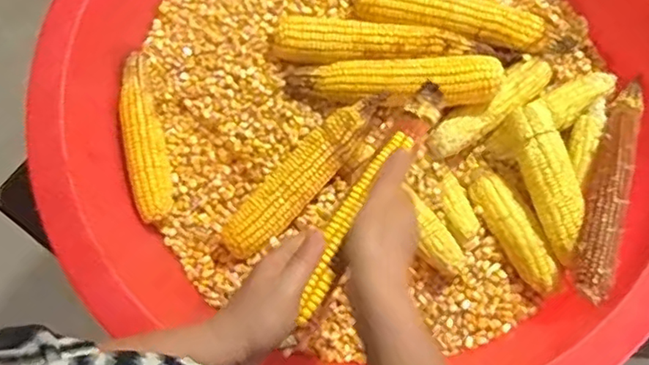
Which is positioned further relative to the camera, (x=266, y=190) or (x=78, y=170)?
(x=266, y=190)

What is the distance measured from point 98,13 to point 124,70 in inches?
2.97

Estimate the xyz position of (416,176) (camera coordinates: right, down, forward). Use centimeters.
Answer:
(10.4, -0.7, 64.9)

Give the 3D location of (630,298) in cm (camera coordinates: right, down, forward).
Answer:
(28.6, 10.9, 53.9)

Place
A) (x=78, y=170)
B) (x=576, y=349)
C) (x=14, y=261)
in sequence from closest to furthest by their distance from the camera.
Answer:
(x=576, y=349) → (x=78, y=170) → (x=14, y=261)

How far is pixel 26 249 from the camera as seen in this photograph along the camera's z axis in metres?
1.389

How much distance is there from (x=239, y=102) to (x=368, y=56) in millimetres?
162

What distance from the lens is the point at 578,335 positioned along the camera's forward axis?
0.543 meters

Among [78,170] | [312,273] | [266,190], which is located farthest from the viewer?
[266,190]

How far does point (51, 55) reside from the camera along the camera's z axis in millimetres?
594

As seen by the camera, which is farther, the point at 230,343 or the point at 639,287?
the point at 639,287

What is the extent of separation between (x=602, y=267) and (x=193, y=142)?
47.3cm

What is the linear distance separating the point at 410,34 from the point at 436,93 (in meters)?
0.162

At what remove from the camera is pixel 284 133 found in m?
0.672

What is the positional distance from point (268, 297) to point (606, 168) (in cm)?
39.1

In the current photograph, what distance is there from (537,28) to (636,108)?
0.139m

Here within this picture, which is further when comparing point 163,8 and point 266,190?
point 163,8

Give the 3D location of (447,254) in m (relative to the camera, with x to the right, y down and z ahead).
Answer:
(0.135, 0.079, 0.628)

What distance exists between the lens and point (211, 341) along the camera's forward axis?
1.339 feet

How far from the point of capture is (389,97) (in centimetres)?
62.0

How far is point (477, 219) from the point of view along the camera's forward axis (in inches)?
25.60

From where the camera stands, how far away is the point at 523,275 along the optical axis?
62.9 centimetres

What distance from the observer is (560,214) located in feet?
1.972
